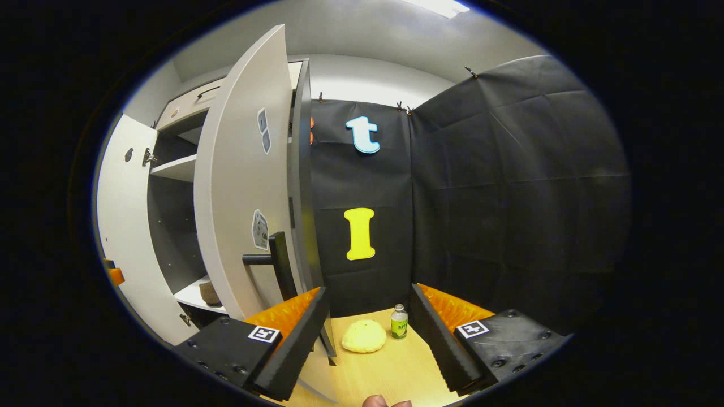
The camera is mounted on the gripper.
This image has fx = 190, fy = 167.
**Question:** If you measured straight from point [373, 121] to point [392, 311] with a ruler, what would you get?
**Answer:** 132.6 cm

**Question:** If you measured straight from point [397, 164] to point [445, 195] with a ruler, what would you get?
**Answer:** 39.2 cm

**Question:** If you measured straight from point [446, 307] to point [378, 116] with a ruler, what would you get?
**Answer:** 126.5 cm

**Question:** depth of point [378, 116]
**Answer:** 108.9 cm

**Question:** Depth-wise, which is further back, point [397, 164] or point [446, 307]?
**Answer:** point [397, 164]

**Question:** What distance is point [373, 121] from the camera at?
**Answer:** 107.3 cm

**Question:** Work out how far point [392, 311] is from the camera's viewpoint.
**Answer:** 85.2 cm

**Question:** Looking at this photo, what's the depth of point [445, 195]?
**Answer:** 87.3 cm

